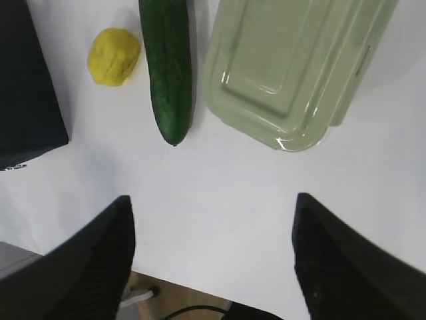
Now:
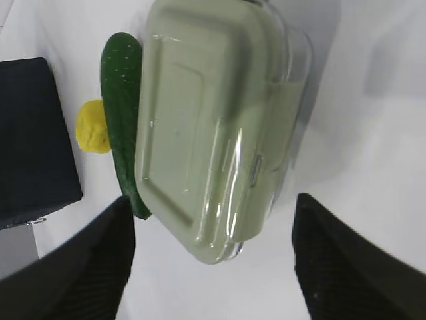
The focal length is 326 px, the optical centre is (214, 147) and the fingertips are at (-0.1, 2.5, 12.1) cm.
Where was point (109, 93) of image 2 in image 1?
[154, 12]
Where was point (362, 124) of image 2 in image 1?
out of view
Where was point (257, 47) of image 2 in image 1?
out of view
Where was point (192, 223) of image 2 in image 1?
[287, 114]
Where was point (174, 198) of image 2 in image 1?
[260, 98]
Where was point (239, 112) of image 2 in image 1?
out of view
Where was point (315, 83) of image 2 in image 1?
out of view
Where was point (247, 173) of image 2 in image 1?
[356, 61]
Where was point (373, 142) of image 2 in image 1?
out of view
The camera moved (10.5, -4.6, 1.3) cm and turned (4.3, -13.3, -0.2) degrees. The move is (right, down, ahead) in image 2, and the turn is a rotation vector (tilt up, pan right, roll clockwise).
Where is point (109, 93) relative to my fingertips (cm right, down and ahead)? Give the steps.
Match in image 1: (154, 12)
Lens distortion: small
With the camera's turn undone = (154, 12) rotated by (-4.3, 13.3, 0.2) degrees = (231, 42)
Parallax in x = 231 - 109 = 122 px
Pixels from centre = 231 - 214 = 17 px
Depth = (focal length * move right - pixels from centre * move ahead) / parallax = (326 * 10.5 - 17 * 1.3) / 122 = (3423 - 22.1) / 122 = 3400.9 / 122 = 27.9 cm
Right of the camera = (x - centre x) * depth / focal length = (109 - 214) * 27.9 / 326 = -9.0 cm
Down from the camera = (y - centre y) * depth / focal length = (93 - 147) * 27.9 / 326 = -4.6 cm
Offset = (right, down, depth) - fingertips = (-9.0, -4.6, 27.9) - (-0.1, 2.5, 12.1) = (-8.9, -7.1, 15.8) cm
Between the fingers? no
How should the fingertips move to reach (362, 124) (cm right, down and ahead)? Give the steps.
Match in image 1: out of view, so can't triangulate
Estimated depth ~ 16.1 cm
Right of the camera = (x - centre x) * depth / focal length = (362 - 214) * 16.1 / 326 = 7.3 cm
Down from the camera = (y - centre y) * depth / focal length = (124 - 147) * 16.1 / 326 = -1.1 cm
Offset = (right, down, depth) - fingertips = (7.3, -1.1, 16.1) - (-0.1, 2.5, 12.1) = (7.4, -3.6, 4.0) cm
Between the fingers? no
